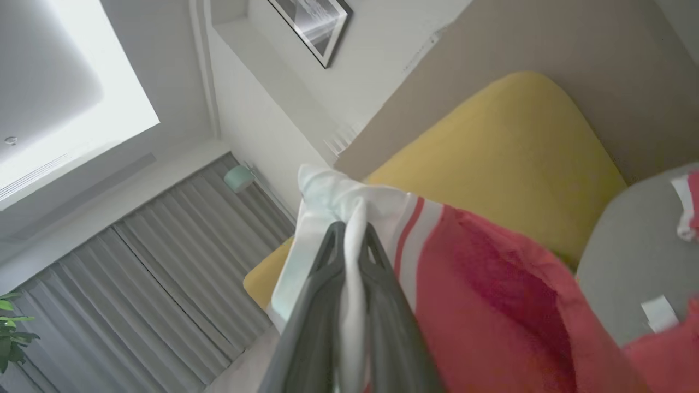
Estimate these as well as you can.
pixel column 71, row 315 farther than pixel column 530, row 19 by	1.8 metres
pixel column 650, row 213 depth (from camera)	0.4 metres
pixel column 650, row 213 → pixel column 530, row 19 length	0.5 metres
